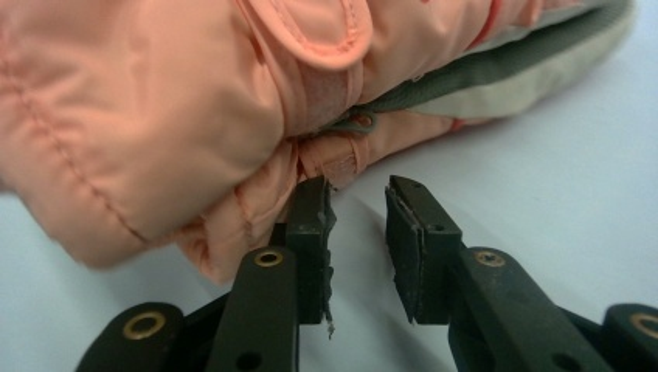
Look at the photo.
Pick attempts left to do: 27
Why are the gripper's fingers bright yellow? They're black, not yellow.
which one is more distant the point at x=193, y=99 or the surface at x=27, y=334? the surface at x=27, y=334
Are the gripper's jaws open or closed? Open
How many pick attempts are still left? 27 pick attempts
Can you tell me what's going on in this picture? A black two-fingered gripper is held open in front of a padded, peach-pink fabric item, which looks like a glove, lying on a pale surface.
